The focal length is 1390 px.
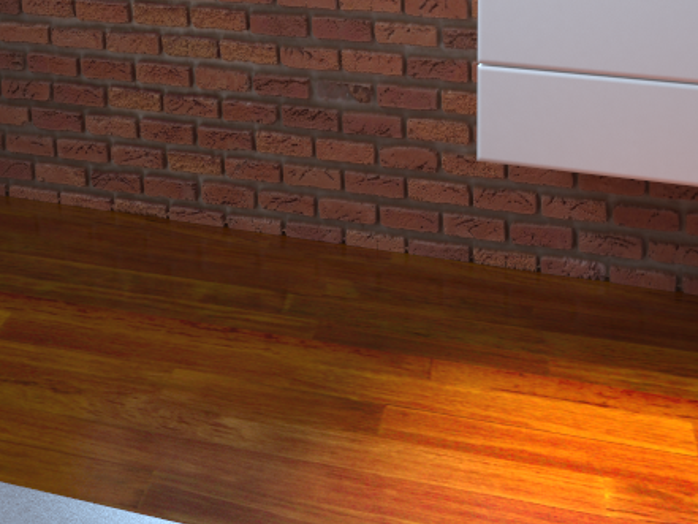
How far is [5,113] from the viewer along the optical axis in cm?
388

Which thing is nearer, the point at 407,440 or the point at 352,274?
the point at 407,440

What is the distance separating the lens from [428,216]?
11.4 ft

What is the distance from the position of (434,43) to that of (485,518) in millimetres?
1243

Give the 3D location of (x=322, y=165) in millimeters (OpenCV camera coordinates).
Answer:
(-69, -245, 3565)

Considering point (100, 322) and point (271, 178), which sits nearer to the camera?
point (100, 322)

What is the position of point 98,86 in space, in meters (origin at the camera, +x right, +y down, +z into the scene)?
(-0.67, -0.47, 3.74)

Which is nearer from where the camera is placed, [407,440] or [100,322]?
[407,440]

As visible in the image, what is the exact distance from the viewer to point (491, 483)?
102 inches

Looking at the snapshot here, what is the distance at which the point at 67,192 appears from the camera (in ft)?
12.8

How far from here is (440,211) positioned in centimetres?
348

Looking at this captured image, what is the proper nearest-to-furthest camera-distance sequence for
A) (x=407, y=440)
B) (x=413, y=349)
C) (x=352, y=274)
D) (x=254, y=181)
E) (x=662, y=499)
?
(x=662, y=499) < (x=407, y=440) < (x=413, y=349) < (x=352, y=274) < (x=254, y=181)

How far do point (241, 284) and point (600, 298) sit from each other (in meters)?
0.85

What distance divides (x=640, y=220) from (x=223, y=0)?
116 centimetres

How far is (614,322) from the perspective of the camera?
3.17 meters

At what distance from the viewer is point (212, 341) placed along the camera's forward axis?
313cm

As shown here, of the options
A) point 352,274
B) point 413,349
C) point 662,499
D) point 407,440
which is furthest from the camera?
point 352,274

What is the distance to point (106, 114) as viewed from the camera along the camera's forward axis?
3765 millimetres

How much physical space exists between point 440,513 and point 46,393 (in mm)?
894

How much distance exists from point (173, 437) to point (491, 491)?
2.04ft

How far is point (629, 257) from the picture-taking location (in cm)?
332

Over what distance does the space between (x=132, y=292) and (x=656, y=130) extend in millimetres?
1307

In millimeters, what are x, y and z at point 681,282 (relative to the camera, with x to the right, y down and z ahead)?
(779, 47, 3307)
